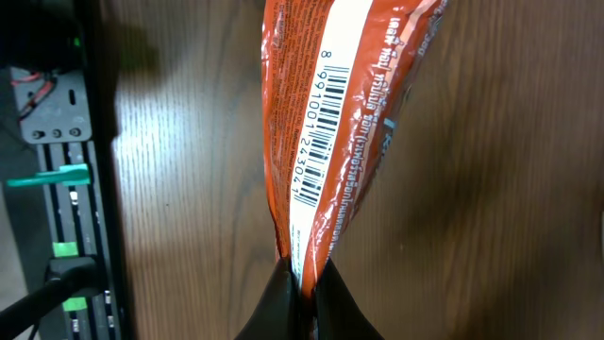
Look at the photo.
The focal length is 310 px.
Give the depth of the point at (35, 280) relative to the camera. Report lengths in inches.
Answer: 13.6
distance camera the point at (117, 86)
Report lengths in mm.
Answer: 337
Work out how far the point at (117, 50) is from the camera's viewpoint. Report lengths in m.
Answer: 0.332
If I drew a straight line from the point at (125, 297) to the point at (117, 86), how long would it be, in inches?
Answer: 9.8
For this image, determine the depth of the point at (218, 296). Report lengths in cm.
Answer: 37.0
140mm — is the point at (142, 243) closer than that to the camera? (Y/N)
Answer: N
